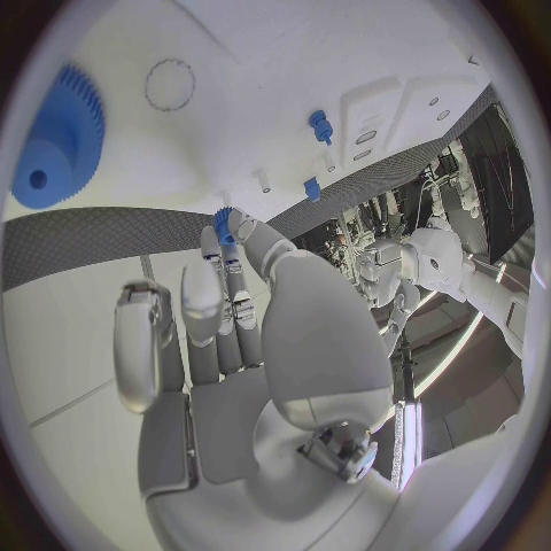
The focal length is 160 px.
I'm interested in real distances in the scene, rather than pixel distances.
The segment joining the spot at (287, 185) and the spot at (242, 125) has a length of 12.5 centimeters.
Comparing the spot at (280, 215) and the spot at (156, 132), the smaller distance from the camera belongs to the spot at (156, 132).
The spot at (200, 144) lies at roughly 8.7 centimeters from the camera.
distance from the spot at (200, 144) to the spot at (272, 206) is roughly 18.2 centimeters
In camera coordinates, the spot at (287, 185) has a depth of 20.4 centimeters.
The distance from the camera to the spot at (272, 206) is 25.9 centimeters.
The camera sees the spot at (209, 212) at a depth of 18.5 centimeters.
